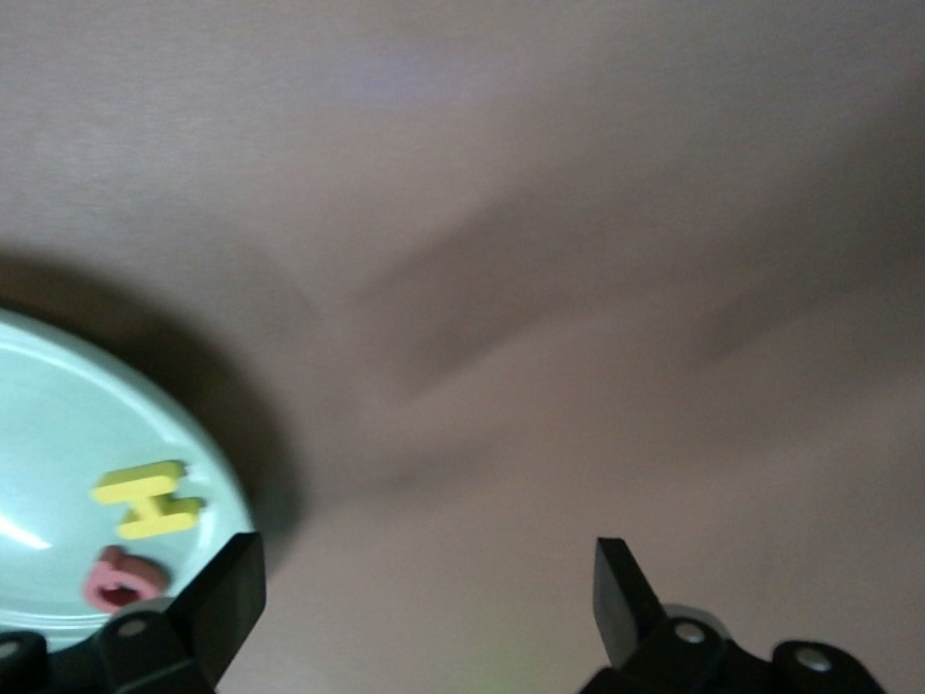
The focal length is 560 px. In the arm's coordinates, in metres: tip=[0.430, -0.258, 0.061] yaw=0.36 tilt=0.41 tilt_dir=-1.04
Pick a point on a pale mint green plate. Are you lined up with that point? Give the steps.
Pale mint green plate: pixel (81, 418)
Going straight down, the gripper lands at: (428, 427)
Error right in the image ≈ -0.129 m
Error up in the image ≈ 0.014 m
Image right, in the arm's axes = (cos(yaw), sin(yaw)) = (cos(0.36), sin(0.36)) = (0.936, 0.352)
Image up, in the arm's axes = (-sin(yaw), cos(yaw)) = (-0.352, 0.936)
Move = error right × image right + error up × image up = -0.129 × (0.936, 0.352) + 0.014 × (-0.352, 0.936) = (-0.126, -0.032) m
Target = tip + move = (0.430, -0.258) + (-0.126, -0.032) = (0.304, -0.290) m
Distance to move = √((-0.126)² + (-0.032)²) = 0.130 m
Lined up (within 0.02 m)? 0.130 ≥ 0.02, so no
